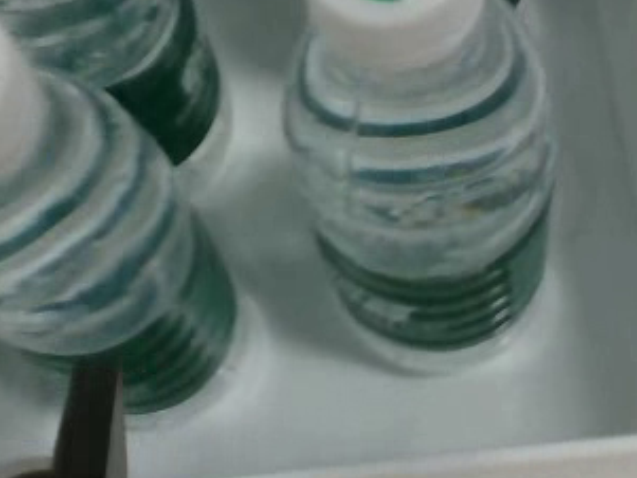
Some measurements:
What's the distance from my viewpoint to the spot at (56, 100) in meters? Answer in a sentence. It's about 0.258 metres away.
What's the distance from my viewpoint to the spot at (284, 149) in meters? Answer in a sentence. It's about 0.423 metres away.
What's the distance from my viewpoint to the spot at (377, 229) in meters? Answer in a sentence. It's about 0.280 metres away.
